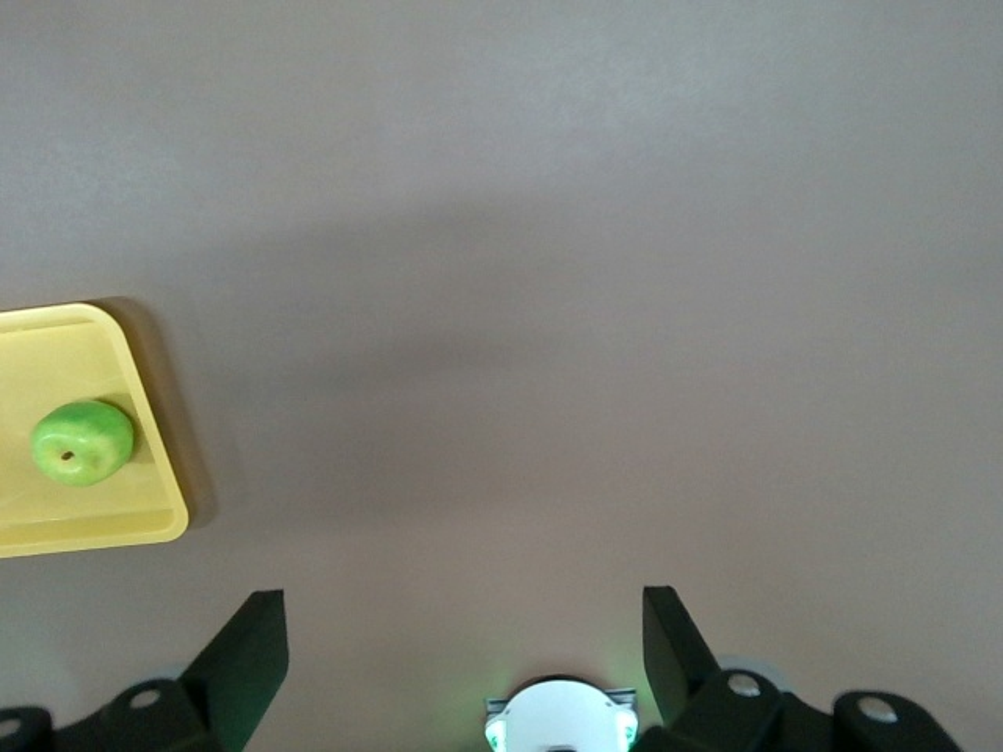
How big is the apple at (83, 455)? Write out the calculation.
Physical size ~ 8.1 cm
Opposite edges: (83, 401), (83, 486)
Size in pixels = 486 - 401 = 85 px
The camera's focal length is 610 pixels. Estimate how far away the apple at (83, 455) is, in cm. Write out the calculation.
Depth = focal length * physical size / size in pixels = 610 * 8.1 / 85 = 58.1 cm
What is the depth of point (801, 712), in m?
0.104
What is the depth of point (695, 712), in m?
0.099
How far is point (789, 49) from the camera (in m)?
0.494
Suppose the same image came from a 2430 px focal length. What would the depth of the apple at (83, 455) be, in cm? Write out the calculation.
Depth = focal length * physical size / size in pixels = 2430 * 8.1 / 85 = 231.6 cm
